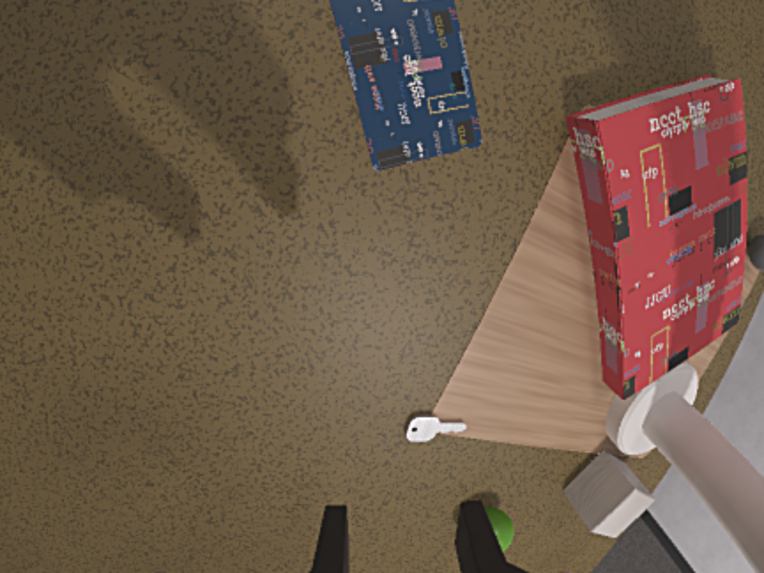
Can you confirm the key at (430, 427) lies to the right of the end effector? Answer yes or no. yes
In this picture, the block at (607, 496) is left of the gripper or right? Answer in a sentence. Compared with the jaws, the block at (607, 496) is off to the right.
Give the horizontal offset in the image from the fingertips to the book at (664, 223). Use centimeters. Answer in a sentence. Seen from the wrist camera, the book at (664, 223) is offset from the fingertips by 15.4 centimeters to the right.
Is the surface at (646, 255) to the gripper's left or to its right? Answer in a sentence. Relative to the gripper, the surface at (646, 255) is on the right.
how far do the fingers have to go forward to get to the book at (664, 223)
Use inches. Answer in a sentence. Depth-wise, along the approach, the book at (664, 223) lies in front of the fingers by 4.6 inches.
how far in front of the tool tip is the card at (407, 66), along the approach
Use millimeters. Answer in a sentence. In the gripper's forward direction, the gap from the tips to the card at (407, 66) measures 101 millimeters.
